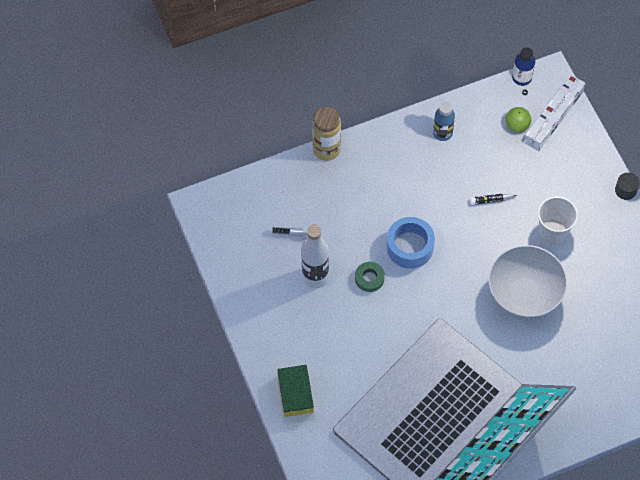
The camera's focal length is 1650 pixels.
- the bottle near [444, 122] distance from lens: 3.8 metres
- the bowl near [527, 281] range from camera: 3.7 metres
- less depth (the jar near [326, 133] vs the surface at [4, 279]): The jar near [326, 133]
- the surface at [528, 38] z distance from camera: 5.0 metres
